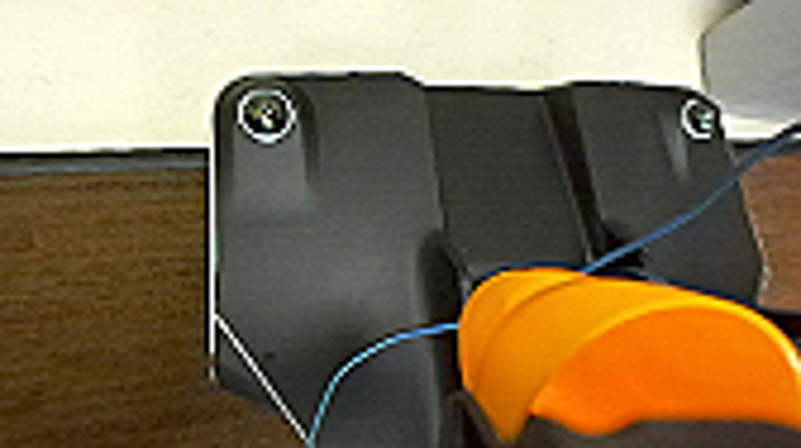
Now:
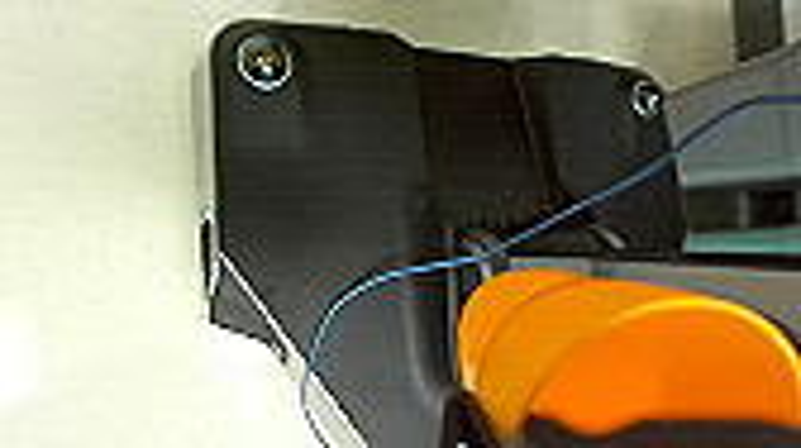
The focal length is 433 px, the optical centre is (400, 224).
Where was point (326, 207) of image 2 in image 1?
[331, 263]
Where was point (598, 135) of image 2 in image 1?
[643, 165]
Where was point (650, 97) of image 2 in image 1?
[704, 117]
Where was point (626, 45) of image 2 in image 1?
[677, 61]
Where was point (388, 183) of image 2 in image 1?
[399, 233]
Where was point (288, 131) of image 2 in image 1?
[290, 184]
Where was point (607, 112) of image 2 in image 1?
[653, 137]
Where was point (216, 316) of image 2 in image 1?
[225, 381]
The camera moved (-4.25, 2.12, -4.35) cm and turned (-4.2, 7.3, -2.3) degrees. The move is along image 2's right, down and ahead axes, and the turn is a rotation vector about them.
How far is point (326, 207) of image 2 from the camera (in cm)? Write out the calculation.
Same point in image 1: (331, 263)
Lens distortion: small
With the camera's turn undone = (331, 263) rotated by (4.2, -7.3, 2.3) degrees = (272, 228)
Disparity in x = 272 - 326 = -54 px
Pixels from centre = 272 - 400 = -128 px
Depth = (focal length · move right - pixels from centre · move ahead) / disparity = (433 · (-4.25) - (-128) · (-4.35)) / (-54) = (-1840.25 - 556.8) / (-54) = -2397.05 / (-54) = 44.4 cm
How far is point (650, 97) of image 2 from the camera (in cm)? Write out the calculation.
Same point in image 1: (704, 117)
Lens distortion: small
With the camera's turn undone = (704, 117) rotated by (4.2, -7.3, 2.3) degrees = (637, 103)
Disparity in x = 637 - 650 = -13 px
Pixels from centre = 637 - 400 = 237 px
Depth = (focal length · move right - pixels from centre · move ahead) / disparity = (433 · (-4.25) - 237 · (-4.35)) / (-13) = (-1840.25 - (-1030.95)) / (-13) = -809.3 / (-13) = 62.3 cm
